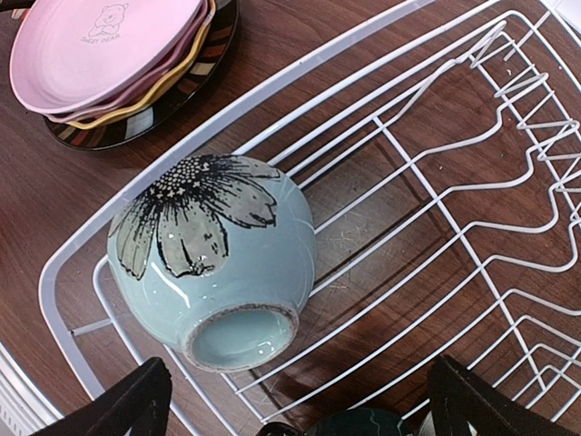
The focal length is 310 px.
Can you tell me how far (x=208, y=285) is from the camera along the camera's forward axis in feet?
0.372

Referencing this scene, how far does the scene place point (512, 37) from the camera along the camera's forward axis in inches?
8.95

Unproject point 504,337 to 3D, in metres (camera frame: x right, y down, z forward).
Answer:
(0.159, 0.092, 0.184)

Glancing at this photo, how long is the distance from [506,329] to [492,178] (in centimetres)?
12.6

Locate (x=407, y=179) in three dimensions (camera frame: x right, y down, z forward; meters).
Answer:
(0.084, -0.028, 0.220)

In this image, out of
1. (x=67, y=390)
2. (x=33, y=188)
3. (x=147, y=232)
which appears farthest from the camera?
(x=33, y=188)

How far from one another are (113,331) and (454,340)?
0.906 ft

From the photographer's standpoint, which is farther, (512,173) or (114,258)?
(512,173)

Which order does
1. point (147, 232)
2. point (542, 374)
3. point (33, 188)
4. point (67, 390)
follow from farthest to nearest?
point (33, 188) > point (67, 390) > point (542, 374) > point (147, 232)

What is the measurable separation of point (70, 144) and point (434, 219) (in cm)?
30.7

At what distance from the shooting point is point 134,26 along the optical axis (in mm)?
194

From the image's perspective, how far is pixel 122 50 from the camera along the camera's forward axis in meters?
0.193

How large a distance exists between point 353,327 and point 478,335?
0.106 metres

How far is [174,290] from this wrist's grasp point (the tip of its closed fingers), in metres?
0.059

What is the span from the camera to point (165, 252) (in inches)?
4.47

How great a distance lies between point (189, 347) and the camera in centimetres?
11.3

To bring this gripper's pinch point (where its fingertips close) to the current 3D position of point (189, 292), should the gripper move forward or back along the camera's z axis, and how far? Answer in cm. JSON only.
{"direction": "forward", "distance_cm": 2.0}

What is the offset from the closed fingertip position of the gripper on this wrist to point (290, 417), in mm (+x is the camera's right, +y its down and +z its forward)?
(-5, 104, 116)

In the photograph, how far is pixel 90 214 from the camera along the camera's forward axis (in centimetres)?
23.5

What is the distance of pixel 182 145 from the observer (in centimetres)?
11.2

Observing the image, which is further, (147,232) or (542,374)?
(542,374)

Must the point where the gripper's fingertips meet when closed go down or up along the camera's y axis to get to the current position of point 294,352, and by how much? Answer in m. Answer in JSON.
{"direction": "down", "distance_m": 0.047}

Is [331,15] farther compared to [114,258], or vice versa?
[331,15]

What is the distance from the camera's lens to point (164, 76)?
19.8 centimetres

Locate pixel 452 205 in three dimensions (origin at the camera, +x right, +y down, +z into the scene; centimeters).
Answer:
(12.1, -0.8, 21.7)

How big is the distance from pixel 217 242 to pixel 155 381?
56 millimetres

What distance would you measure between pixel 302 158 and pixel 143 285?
0.487 ft
